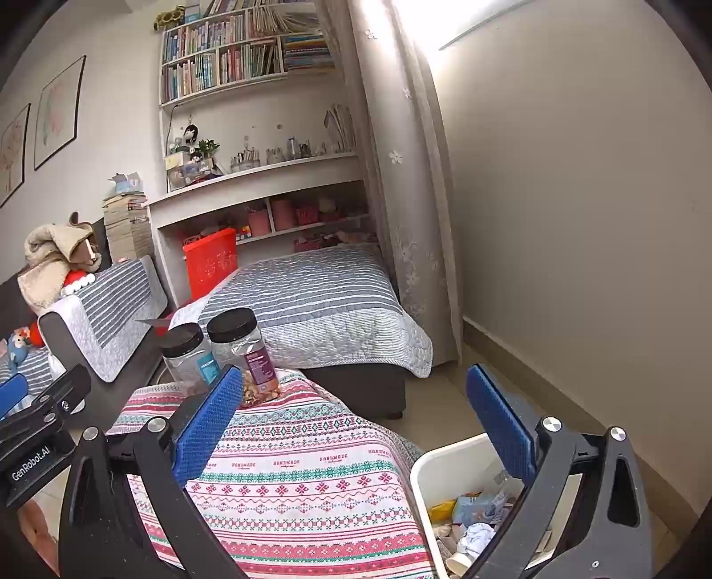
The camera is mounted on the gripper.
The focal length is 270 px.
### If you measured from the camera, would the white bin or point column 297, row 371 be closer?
The white bin

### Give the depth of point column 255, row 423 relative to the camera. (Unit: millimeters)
402 mm

